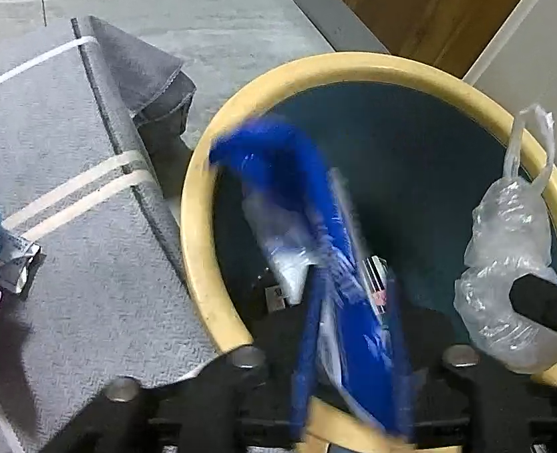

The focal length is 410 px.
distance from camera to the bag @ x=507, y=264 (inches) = 6.3
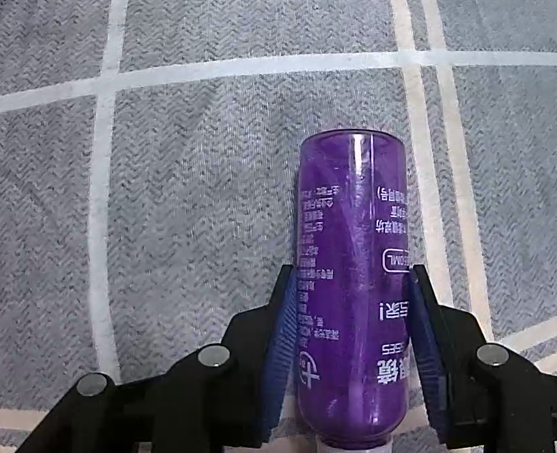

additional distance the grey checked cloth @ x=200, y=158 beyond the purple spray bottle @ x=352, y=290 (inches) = 1.3
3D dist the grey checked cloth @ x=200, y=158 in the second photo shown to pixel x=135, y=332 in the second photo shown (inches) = 2.4
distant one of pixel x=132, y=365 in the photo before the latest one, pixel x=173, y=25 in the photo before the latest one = pixel x=173, y=25 in the photo before the latest one
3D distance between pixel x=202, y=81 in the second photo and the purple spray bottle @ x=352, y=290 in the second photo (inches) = 3.5
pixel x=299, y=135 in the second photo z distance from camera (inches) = 5.5
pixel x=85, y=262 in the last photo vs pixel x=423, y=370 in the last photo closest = pixel x=423, y=370 in the last photo
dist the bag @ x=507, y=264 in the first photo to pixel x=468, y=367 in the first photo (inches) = 4.2
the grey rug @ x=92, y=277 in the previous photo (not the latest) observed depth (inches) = 8.1
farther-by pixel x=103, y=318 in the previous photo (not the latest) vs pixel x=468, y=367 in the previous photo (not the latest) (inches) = 5.0
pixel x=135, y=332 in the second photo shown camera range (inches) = 4.9
